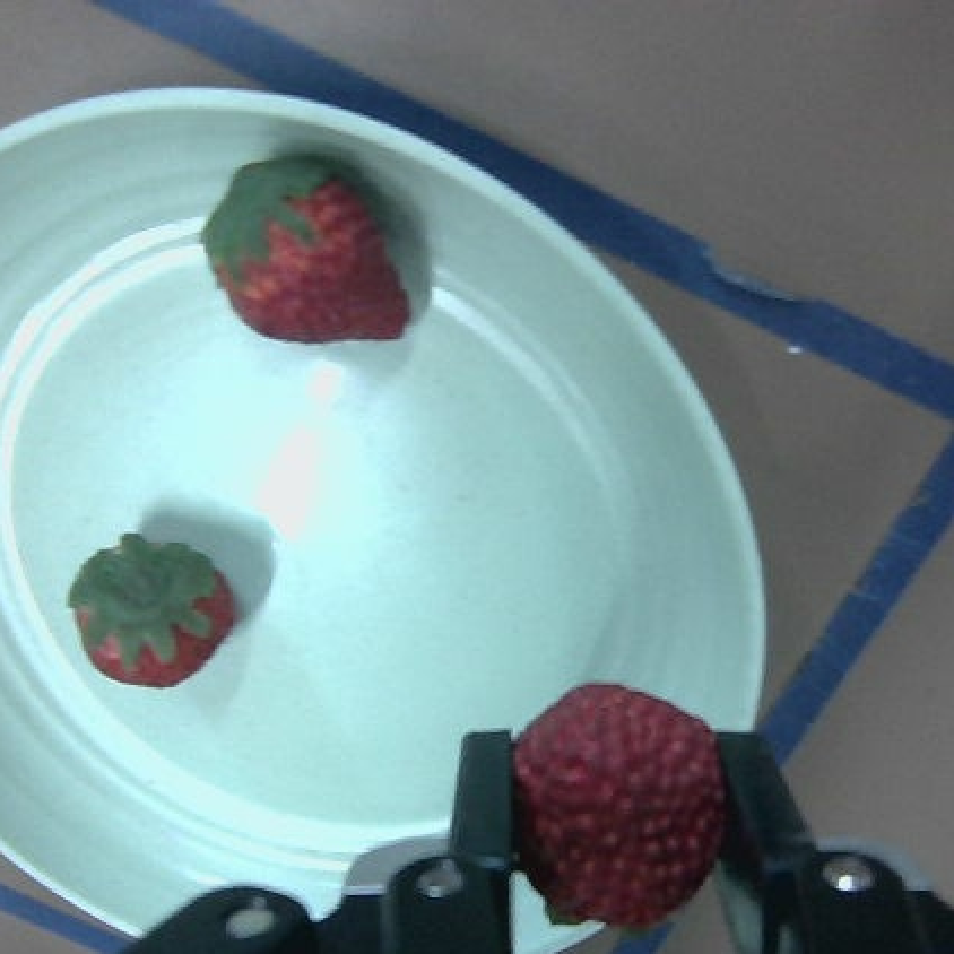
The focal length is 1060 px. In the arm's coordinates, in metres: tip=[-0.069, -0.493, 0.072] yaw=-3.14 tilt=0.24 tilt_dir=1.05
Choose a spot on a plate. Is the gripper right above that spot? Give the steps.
Plate: at (469, 518)
Where the gripper would land: (640, 605)
Gap right in the image ≈ -0.036 m
Gap up in the image ≈ 0.015 m
Image right, in the arm's axes = (cos(yaw), sin(yaw)) = (cos(-3.14), sin(-3.14)) = (-1.000, -0.002)
Image up, in the arm's axes = (-sin(yaw), cos(yaw)) = (0.002, -1.000)
Move = gap right * image right + gap up * image up = -0.036 * (-1.000, -0.002) + 0.015 * (0.002, -1.000) = (0.036, -0.015) m
Target = tip + move = (-0.069, -0.493) + (0.036, -0.015) = (-0.033, -0.508) m
Distance to move = sqrt(0.036^2 + (-0.015)^2) = 0.039 m
Lined up (within 0.02 m)? 0.039 >= 0.02, so no
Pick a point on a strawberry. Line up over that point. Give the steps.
Strawberry: at (292, 243)
Where the gripper would land: (640, 605)
Gap right in the image ≈ -0.058 m
Gap up in the image ≈ 0.075 m
Image right, in the arm's axes = (cos(yaw), sin(yaw)) = (cos(-3.14), sin(-3.14)) = (-1.000, -0.002)
Image up, in the arm's axes = (-sin(yaw), cos(yaw)) = (0.002, -1.000)
Move = gap right * image right + gap up * image up = -0.058 * (-1.000, -0.002) + 0.075 * (0.002, -1.000) = (0.058, -0.075) m
Target = tip + move = (-0.069, -0.493) + (0.058, -0.075) = (-0.011, -0.568) m
Distance to move = sqrt(0.058^2 + (-0.075)^2) = 0.095 m
Already lined up (within 0.02 m)? 0.095 >= 0.02, so no
